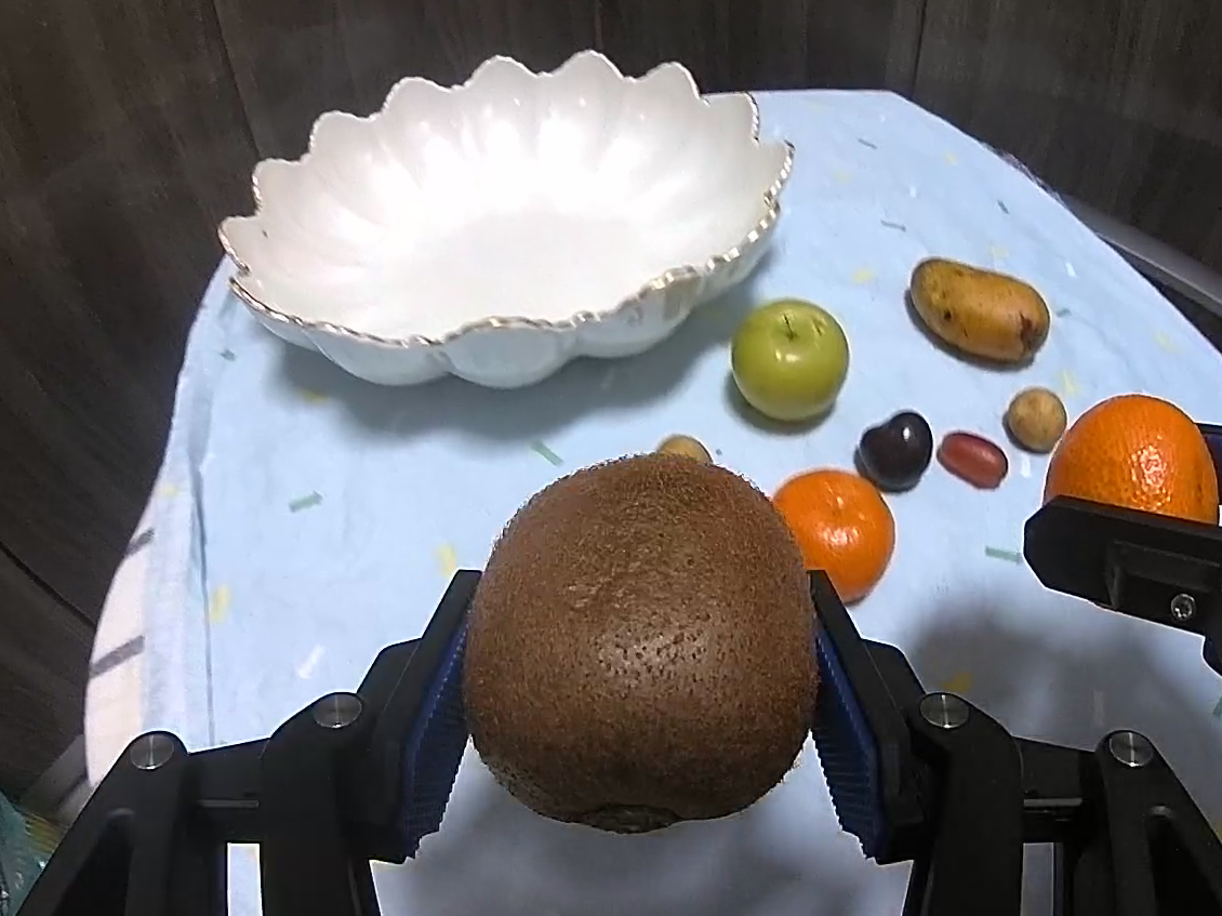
(1) What's the minimum gripper opening that fits around the green apple at x=787, y=349? (in cm) Use a full sentence.
Solution: The width of the green apple at x=787, y=349 is 4.6 centimetres.
(2) So how far is the brown kiwi at x=643, y=618 from the green apple at x=787, y=349? (in cm) Use a full sentence.
Solution: Measured point to point, the brown kiwi at x=643, y=618 and the green apple at x=787, y=349 are 18.1 centimetres apart.
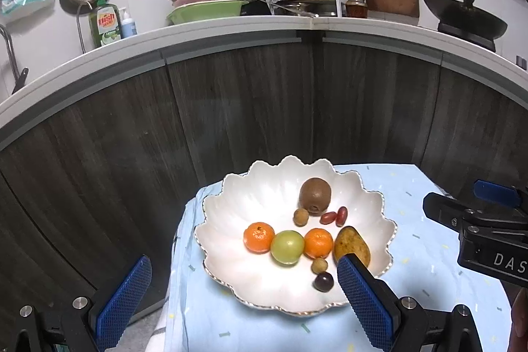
(3) What's the minimum gripper opening that fits around the kiwi at x=315, y=191? (in cm) Use a full sentence.
Solution: The width of the kiwi at x=315, y=191 is 5.5 centimetres.
(4) So how far is the white scalloped bowl at x=266, y=193 from the kiwi at x=315, y=191? (in cm) Use a full sentence.
Solution: Measured point to point, the white scalloped bowl at x=266, y=193 and the kiwi at x=315, y=191 are 9.1 centimetres apart.
